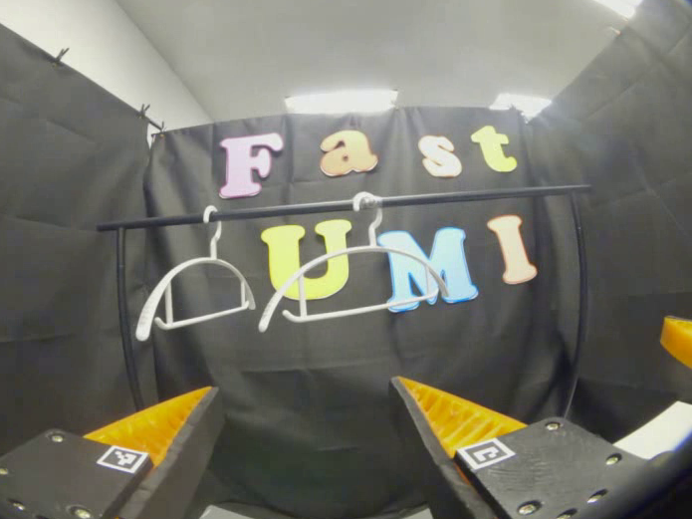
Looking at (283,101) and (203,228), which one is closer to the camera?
(203,228)

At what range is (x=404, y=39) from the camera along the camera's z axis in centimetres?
196.8

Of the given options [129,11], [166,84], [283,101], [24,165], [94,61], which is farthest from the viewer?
[283,101]

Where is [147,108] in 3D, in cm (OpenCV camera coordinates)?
(-102.8, -90.1, 126.0)

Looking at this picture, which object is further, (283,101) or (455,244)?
(283,101)

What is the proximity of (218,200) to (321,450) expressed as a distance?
4.001ft

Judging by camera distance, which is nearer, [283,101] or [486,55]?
[486,55]

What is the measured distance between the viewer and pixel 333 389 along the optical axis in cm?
102.5

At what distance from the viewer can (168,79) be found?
1.896 metres

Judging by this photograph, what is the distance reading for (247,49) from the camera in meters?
2.018

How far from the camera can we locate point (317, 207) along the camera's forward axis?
0.543 m

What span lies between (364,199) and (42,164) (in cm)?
105.7

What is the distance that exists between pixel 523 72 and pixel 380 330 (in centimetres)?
284.6

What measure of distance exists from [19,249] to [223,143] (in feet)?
3.432

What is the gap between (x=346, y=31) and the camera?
6.266 feet

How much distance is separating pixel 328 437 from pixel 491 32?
3044 mm

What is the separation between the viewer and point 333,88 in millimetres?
2739

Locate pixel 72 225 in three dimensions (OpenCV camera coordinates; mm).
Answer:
(-946, -106, 802)

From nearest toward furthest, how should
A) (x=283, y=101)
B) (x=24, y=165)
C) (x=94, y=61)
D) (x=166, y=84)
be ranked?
1. (x=24, y=165)
2. (x=94, y=61)
3. (x=166, y=84)
4. (x=283, y=101)

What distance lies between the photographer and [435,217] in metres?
1.200

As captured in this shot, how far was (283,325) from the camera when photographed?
1088 millimetres

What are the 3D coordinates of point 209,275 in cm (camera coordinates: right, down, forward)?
(-52.7, 8.0, 115.8)

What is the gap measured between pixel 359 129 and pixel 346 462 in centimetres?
160.6
